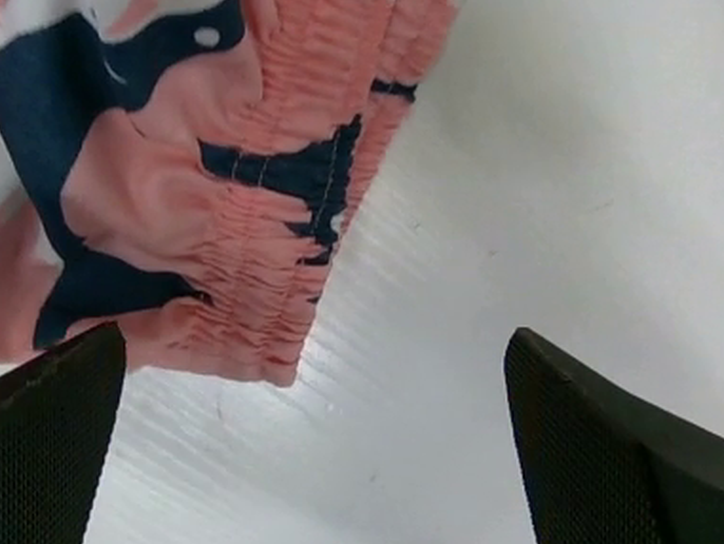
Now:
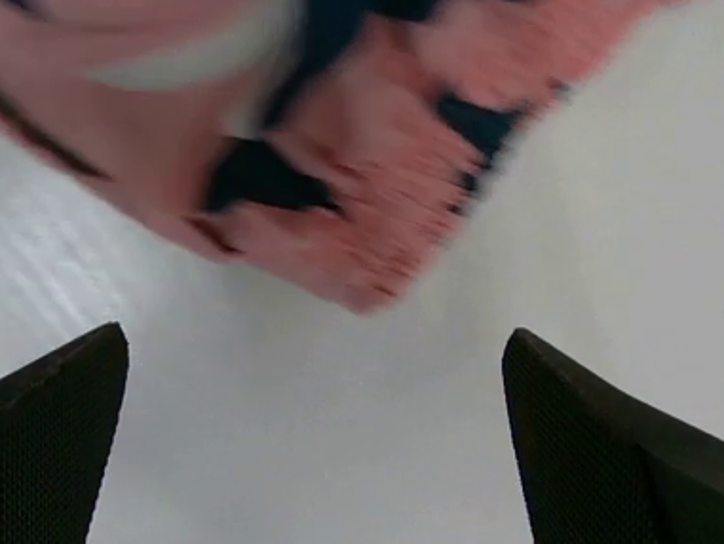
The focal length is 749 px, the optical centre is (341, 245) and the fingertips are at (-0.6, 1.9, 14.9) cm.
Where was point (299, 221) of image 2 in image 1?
[164, 318]
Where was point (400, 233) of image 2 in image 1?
[266, 300]
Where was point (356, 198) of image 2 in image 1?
[208, 280]
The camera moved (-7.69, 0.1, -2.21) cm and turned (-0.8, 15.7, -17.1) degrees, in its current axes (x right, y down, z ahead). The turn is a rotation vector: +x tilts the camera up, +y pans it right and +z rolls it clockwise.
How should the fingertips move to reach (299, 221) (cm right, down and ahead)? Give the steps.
Same point in image 1: (164, 318)
Lens distortion: small
Corrected for the turn = (164, 318) rotated by (0.8, -15.7, 17.1) degrees = (-85, 221)
Disparity in x = -85 − 299 = -384 px
Pixels from centre = -85 − 341 = -426 px
Depth = (focal length × move right − pixels from centre × move ahead) ÷ disparity = (749 × (-7.69) − (-426) × (-2.21)) ÷ (-384) = (-5759.81 − 941.46) ÷ (-384) = -6701.27 ÷ (-384) = 17.5 cm
Right of the camera = (x − centre x) × depth ÷ focal length = (299 − 341) × 17.5 ÷ 749 = -1.0 cm
Down from the camera = (y − centre y) × depth ÷ focal length = (221 − 245) × 17.5 ÷ 749 = -0.6 cm
Offset = (right, down, depth) − fingertips = (-1.0, -0.6, 17.5) − (-0.6, 1.9, 14.9) = (-0.4, -2.5, 2.6) cm
Would the fingertips close on that exact spot? no
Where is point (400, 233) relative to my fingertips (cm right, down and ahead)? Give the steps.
Same point in image 1: (266, 300)
Lens distortion: small
Corrected for the turn = (266, 300) rotated by (0.8, -15.7, 17.1) degrees = (38, 235)
Disparity in x = 38 − 400 = -362 px
Pixels from centre = 38 − 341 = -303 px
Depth = (focal length × move right − pixels from centre × move ahead) ÷ disparity = (749 × (-7.69) − (-303) × (-2.21)) ÷ (-362) = (-5759.81 − 669.63) ÷ (-362) = -6429.44 ÷ (-362) = 17.8 cm
Right of the camera = (x − centre x) × depth ÷ focal length = (400 − 341) × 17.8 ÷ 749 = 1.4 cm
Down from the camera = (y − centre y) × depth ÷ focal length = (233 − 245) × 17.8 ÷ 749 = -0.3 cm
Offset = (right, down, depth) − fingertips = (1.4, -0.3, 17.8) − (-0.6, 1.9, 14.9) = (2.0, -2.2, 2.9) cm
Would the fingertips close on that exact spot? no
